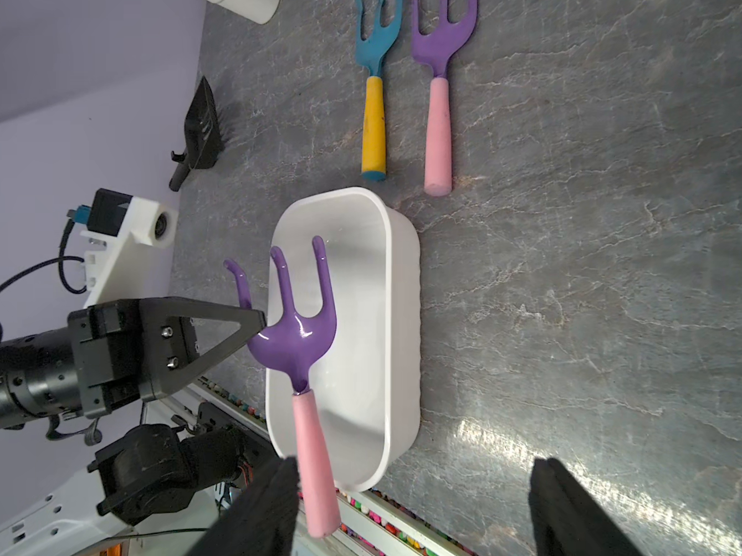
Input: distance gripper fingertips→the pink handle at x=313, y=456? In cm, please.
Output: 20.3
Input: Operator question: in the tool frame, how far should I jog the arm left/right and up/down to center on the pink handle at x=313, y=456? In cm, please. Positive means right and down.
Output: (-7.2, 14.5)
